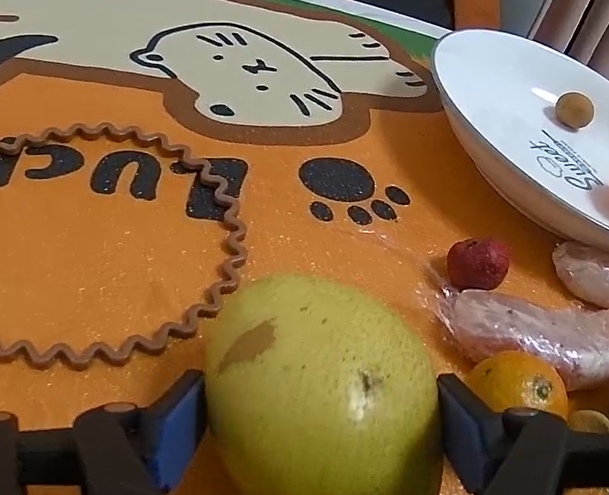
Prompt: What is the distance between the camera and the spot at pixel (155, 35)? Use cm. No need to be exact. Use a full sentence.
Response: The spot at pixel (155, 35) is at a depth of 32 cm.

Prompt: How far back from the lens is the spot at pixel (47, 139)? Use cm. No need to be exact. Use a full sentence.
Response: In camera coordinates, the spot at pixel (47, 139) has a depth of 24 cm.

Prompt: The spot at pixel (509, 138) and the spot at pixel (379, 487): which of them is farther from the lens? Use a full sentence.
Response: Comparing how far the spot at pixel (509, 138) and the spot at pixel (379, 487) are from the camera, the farther is the spot at pixel (509, 138).

